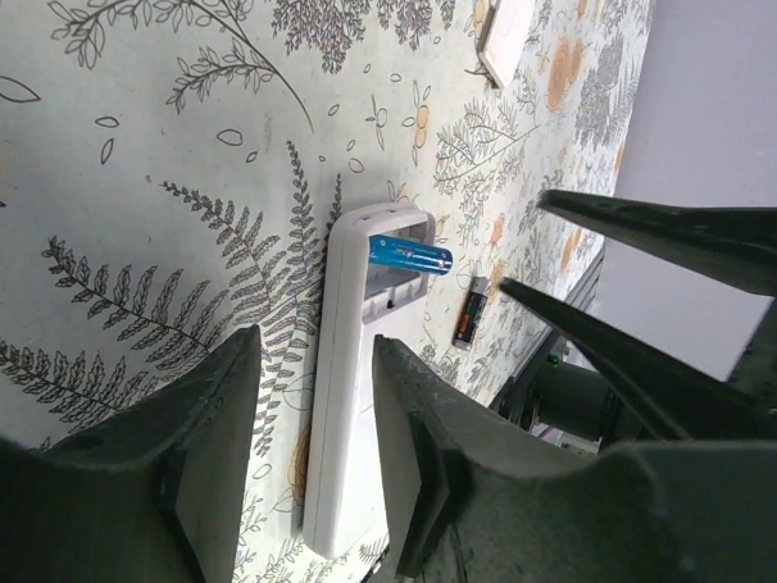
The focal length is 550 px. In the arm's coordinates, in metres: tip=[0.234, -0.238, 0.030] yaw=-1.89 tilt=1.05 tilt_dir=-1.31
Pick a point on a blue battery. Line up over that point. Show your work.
Blue battery: at (399, 253)
Where the gripper would land: (257, 329)
Gap right in the picture: about 0.047 m
Gap up in the picture: about 0.013 m
Picture right, in the arm's axes = (cos(yaw), sin(yaw)) = (cos(-1.89), sin(-1.89)) = (-0.314, -0.949)
Picture up, in the arm's axes = (-sin(yaw), cos(yaw)) = (0.949, -0.314)
Move = gap right * picture right + gap up * picture up = 0.047 * (-0.314, -0.949) + 0.013 * (0.949, -0.314) = (-0.002, -0.049) m
New position = tip + move = (0.234, -0.238) + (-0.002, -0.049) = (0.232, -0.287) m
Distance to move = sqrt((-0.002)^2 + (-0.049)^2) = 0.049 m
Lined up to begin with (within 0.02 m)? 0.049 >= 0.02, so no
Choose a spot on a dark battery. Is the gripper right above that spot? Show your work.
Dark battery: at (478, 287)
Where the gripper would land: (257, 329)
Gap right in the picture: about 0.179 m
Gap up in the picture: about -0.046 m, after correcting for the viewing angle (in raw pixels, the point is above the landing spot)
Picture right, in the arm's axes = (cos(yaw), sin(yaw)) = (cos(-1.89), sin(-1.89)) = (-0.314, -0.949)
Picture up, in the arm's axes = (-sin(yaw), cos(yaw)) = (0.949, -0.314)
Move = gap right * picture right + gap up * picture up = 0.179 * (-0.314, -0.949) + (-0.046) * (0.949, -0.314) = (-0.100, -0.155) m
New position = tip + move = (0.234, -0.238) + (-0.100, -0.155) = (0.134, -0.393) m
Distance to move = sqrt((-0.100)^2 + (-0.155)^2) = 0.184 m
Lined up (within 0.02 m)? 0.184 >= 0.02, so no
